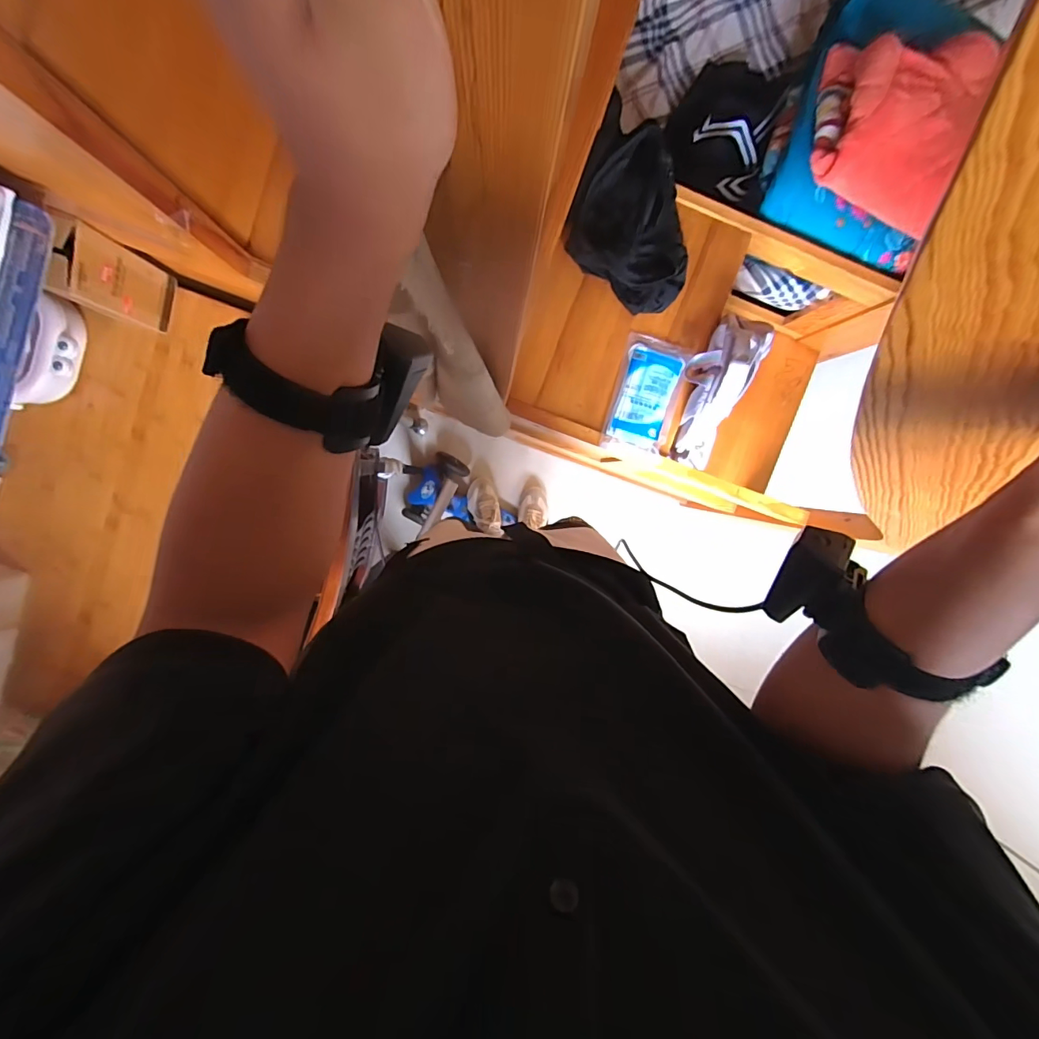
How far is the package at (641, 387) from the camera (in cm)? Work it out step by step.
Edges: (662, 341), (631, 450)
Physical size: about 22.0 cm
Apparent size = sqrt((662 - 631)^2 + (450 - 341)^2) = 113 px
Focal length: about 460 px
Depth = focal length * physical size / apparent size = 460 * 22.0 / 113 = 89.6 cm
